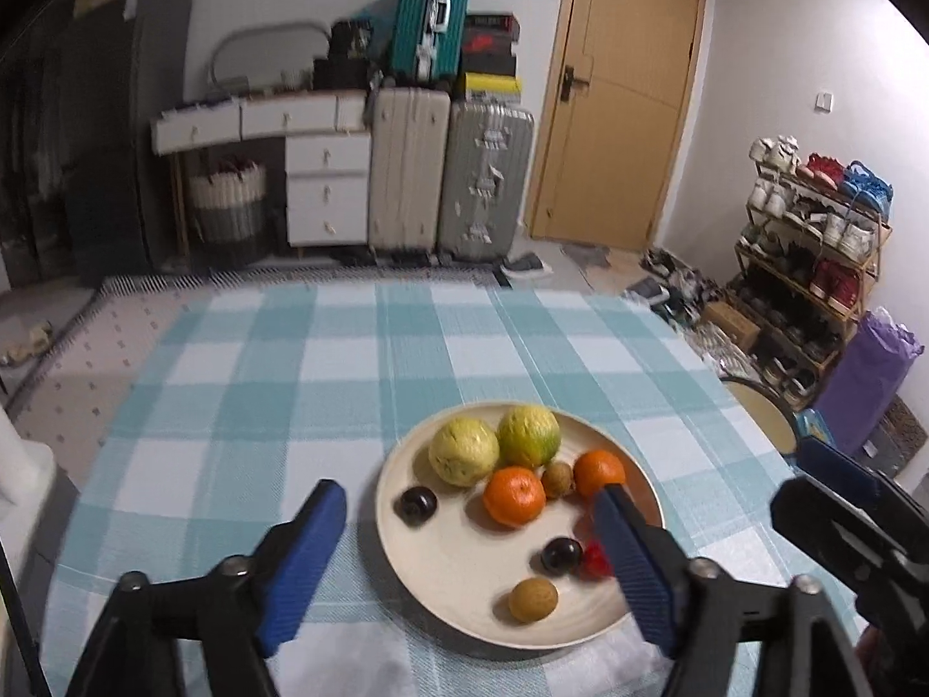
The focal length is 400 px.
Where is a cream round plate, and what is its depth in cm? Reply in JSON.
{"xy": [460, 562], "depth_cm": 24.4}
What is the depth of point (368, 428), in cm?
33.5
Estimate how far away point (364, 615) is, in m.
0.209
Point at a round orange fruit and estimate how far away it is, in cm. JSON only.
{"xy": [514, 495], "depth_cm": 25.8}
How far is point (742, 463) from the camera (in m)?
0.355
